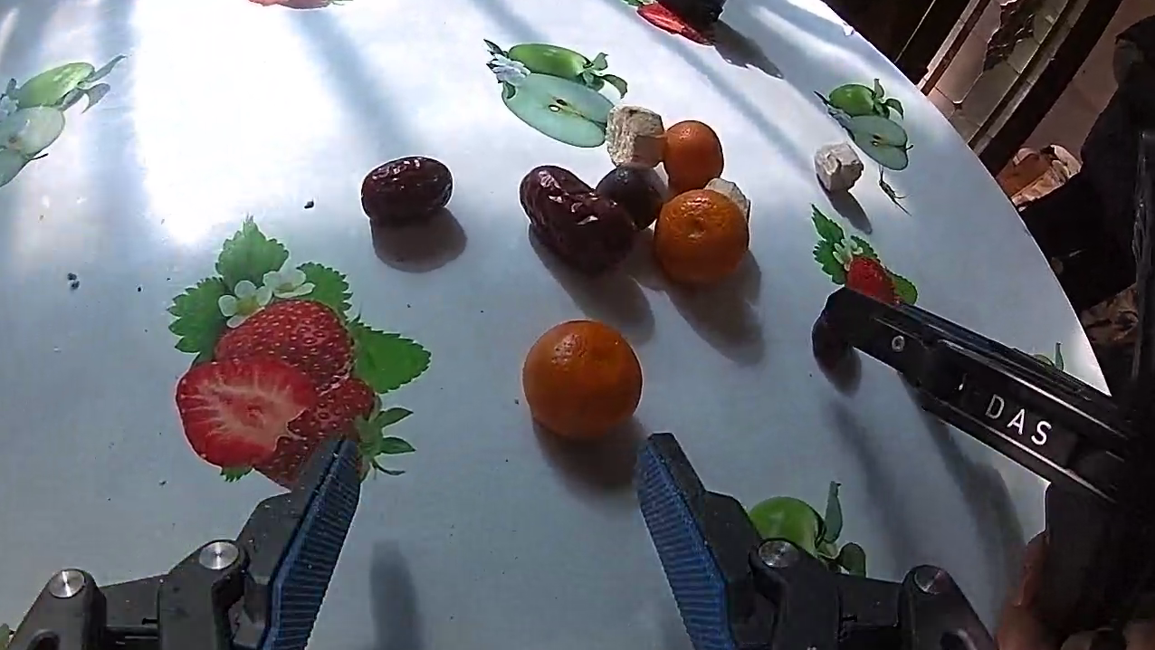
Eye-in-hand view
> From the orange near column 579, row 371 to the dark round fruit near column 634, row 186: what is the 3D move in camera-relative left/right, up/down and forward/back?
1) left by 2.8 centimeters, down by 5.9 centimeters and forward by 5.3 centimeters
2) left by 2.8 centimeters, up by 5.9 centimeters and forward by 5.3 centimeters
3) right by 2.8 centimeters, down by 5.9 centimeters and forward by 5.3 centimeters
4) right by 2.8 centimeters, up by 5.9 centimeters and forward by 5.3 centimeters
4
> Can you confirm whether the orange near column 579, row 371 is narrower than 8 centimeters?
1) No
2) Yes
2
